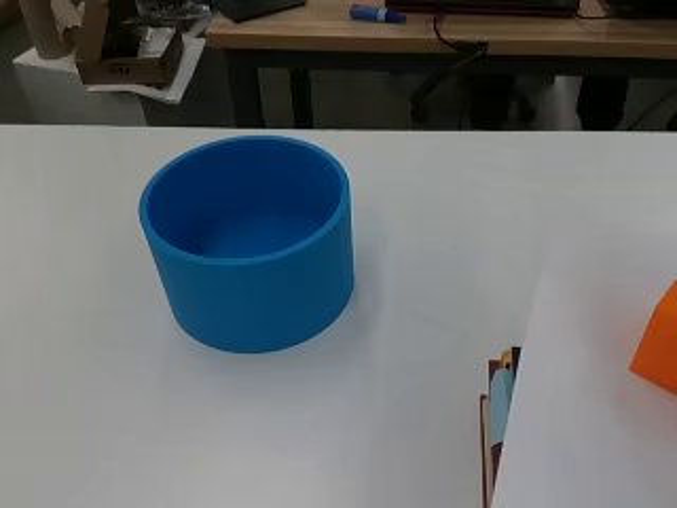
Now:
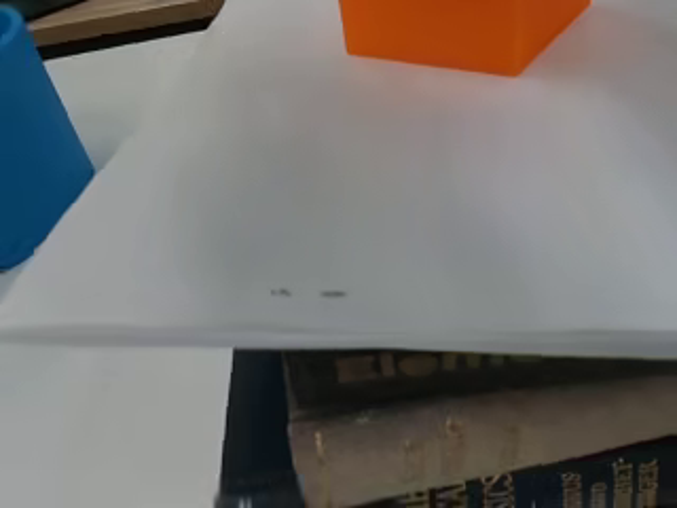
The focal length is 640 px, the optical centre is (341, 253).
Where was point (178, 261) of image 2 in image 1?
out of view
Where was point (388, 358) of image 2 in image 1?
out of view
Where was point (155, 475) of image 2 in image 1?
out of view
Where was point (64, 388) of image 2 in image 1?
[358, 447]
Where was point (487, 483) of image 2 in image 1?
out of view
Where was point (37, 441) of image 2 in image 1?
[346, 481]
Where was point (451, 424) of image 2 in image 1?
out of view
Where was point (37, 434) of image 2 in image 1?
[346, 477]
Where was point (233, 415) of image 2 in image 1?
out of view
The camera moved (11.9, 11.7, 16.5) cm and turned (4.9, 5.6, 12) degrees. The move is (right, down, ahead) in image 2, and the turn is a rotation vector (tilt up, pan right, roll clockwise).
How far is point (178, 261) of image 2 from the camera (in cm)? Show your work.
Same point in image 1: out of view, so can't triangulate
Estimated depth ≈ 11.3 cm
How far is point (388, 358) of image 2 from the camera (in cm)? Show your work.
Same point in image 1: out of view, so can't triangulate
Estimated depth ≈ 11.0 cm
